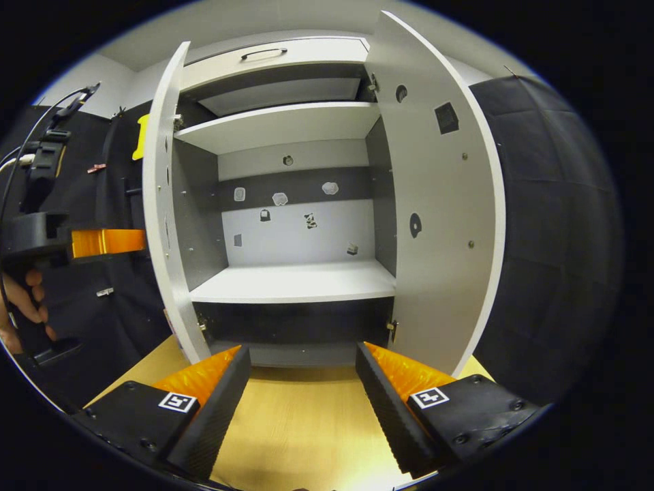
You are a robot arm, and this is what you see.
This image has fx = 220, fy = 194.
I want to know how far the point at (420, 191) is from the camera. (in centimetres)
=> Looks like 28.7 cm.
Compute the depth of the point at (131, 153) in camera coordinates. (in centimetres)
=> It's about 63.5 cm away.
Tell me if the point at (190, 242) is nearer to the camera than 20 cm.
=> nope
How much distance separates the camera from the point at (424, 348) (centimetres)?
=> The depth is 27.8 cm.
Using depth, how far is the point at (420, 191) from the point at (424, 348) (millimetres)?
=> I get 265 mm.
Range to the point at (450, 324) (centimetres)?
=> 21.7 cm.
